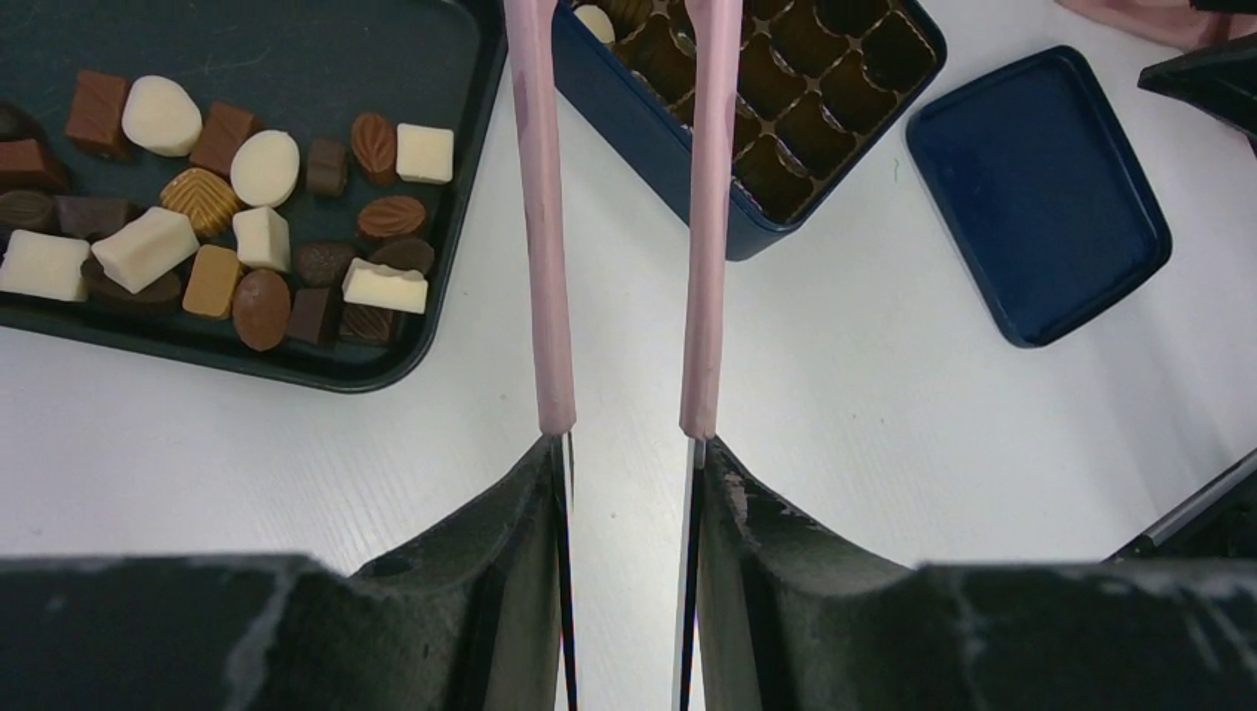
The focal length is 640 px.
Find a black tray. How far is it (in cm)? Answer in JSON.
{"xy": [312, 62], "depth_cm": 32.8}
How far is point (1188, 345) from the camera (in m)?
0.493
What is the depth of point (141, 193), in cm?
29.8
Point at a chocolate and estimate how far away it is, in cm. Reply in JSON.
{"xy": [94, 126], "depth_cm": 28.3}
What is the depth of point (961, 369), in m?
0.426
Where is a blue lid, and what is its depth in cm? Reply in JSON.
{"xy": [1019, 147], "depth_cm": 46.6}
